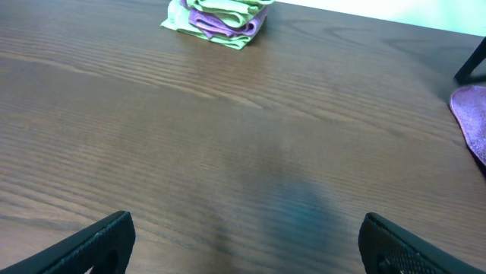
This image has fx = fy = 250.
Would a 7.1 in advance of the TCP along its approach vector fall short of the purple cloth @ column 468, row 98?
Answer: yes
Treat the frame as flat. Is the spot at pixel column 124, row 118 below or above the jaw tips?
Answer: above
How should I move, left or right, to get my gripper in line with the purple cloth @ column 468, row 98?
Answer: right
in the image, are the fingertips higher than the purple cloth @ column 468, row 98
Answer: no
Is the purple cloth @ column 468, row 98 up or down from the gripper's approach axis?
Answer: down
